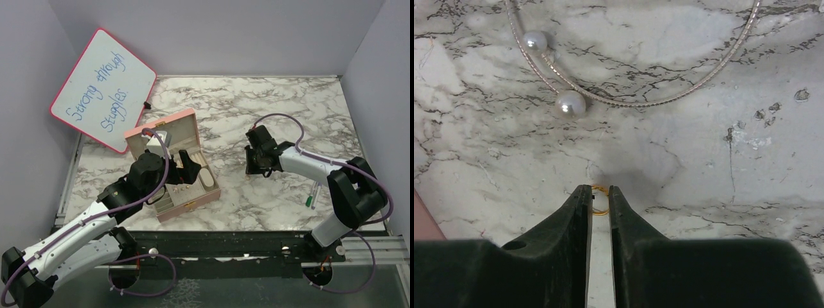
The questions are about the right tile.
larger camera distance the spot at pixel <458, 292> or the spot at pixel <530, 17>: The spot at pixel <530, 17>
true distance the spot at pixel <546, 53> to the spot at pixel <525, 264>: 0.12 m
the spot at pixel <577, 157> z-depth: 0.16 m
